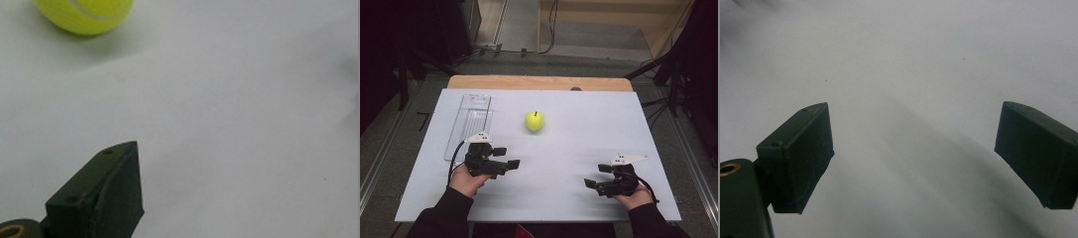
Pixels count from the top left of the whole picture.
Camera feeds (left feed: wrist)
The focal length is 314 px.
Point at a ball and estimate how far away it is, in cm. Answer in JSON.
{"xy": [81, 6], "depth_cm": 18.2}
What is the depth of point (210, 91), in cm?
23.7
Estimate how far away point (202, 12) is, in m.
0.290
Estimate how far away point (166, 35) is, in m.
0.253
